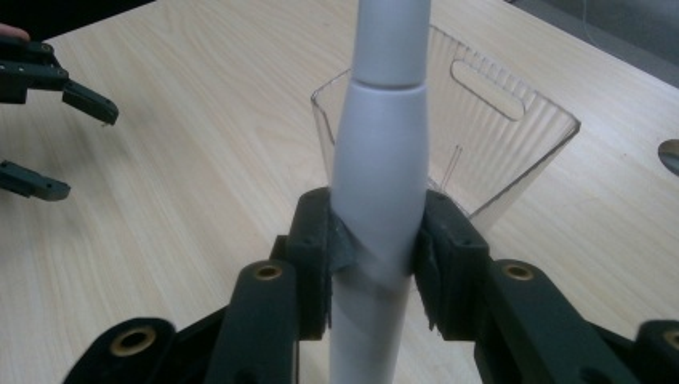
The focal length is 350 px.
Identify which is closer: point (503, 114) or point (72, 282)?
point (503, 114)

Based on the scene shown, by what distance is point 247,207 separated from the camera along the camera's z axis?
0.919 feet

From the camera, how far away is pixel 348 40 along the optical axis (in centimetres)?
39.4

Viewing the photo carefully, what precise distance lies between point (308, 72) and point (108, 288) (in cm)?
26.4

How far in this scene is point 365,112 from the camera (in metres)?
0.077

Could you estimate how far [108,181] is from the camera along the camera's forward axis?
298 millimetres

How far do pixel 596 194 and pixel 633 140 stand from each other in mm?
78

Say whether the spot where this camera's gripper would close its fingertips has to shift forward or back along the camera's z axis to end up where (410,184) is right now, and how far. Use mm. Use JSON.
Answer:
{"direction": "back", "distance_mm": 30}

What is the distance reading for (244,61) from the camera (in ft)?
1.246

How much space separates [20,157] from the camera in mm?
315

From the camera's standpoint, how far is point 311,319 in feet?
0.244

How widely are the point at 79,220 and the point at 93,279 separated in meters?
0.058

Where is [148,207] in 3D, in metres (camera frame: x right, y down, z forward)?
(-0.156, 0.013, 0.283)

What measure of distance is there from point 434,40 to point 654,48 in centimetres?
169.5

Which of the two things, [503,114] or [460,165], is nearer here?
[503,114]

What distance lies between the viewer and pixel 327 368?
0.215m

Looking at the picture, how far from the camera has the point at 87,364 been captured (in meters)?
0.052

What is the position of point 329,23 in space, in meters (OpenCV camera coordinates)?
(-0.012, -0.201, 0.414)

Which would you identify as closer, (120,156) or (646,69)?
(120,156)

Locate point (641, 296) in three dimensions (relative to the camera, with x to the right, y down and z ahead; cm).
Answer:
(20.4, 7.1, 23.3)

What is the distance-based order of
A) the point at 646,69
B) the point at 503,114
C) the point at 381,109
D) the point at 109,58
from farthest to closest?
the point at 646,69 → the point at 109,58 → the point at 503,114 → the point at 381,109

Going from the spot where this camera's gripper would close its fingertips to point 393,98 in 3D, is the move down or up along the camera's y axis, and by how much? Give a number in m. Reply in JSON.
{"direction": "up", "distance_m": 0.027}

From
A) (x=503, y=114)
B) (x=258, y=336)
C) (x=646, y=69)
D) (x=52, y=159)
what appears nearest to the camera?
(x=258, y=336)

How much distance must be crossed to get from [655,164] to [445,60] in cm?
22.4

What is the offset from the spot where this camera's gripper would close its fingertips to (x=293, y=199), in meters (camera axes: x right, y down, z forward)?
(-0.045, 0.000, 0.170)

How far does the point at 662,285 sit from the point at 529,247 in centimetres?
8.7

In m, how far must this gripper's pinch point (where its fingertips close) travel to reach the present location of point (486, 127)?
0.137
